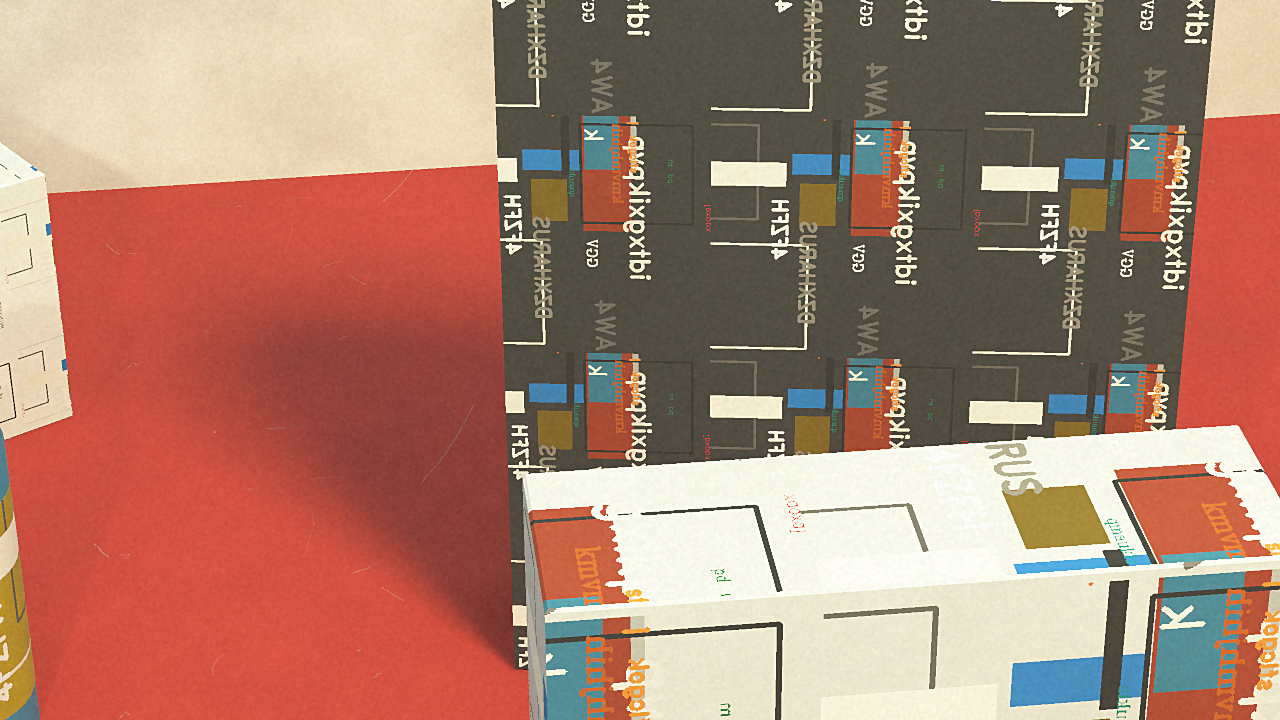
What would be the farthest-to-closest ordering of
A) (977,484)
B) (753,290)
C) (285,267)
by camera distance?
(285,267)
(753,290)
(977,484)

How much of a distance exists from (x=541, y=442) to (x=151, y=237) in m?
0.366

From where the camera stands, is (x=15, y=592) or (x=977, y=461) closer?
(x=977, y=461)

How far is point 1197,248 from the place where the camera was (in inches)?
48.81

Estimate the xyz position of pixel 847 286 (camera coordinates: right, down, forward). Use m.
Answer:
(0.062, -0.022, 0.908)

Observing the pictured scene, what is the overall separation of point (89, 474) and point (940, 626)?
499mm

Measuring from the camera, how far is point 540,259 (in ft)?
2.985

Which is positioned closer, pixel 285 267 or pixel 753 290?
pixel 753 290

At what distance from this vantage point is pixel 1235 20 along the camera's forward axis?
1.327 m

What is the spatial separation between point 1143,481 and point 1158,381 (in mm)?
224

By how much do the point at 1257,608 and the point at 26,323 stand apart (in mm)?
558

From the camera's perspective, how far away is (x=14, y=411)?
111.1 cm

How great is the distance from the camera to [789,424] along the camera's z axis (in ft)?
3.062

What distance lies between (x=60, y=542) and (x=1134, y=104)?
0.412 meters

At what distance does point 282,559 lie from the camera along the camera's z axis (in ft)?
3.423

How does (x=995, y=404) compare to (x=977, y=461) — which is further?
(x=995, y=404)

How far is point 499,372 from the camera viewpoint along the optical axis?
3.790 feet

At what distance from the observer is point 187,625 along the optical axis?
1.009 metres

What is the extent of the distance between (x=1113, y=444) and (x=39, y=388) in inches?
20.45

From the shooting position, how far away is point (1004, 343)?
3.002 feet

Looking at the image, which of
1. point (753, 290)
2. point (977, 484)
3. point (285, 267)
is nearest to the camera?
point (977, 484)

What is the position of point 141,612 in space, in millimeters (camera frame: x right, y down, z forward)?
(-167, 85, 1016)

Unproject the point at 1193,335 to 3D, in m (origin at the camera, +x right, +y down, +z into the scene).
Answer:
(0.215, -0.010, 1.176)
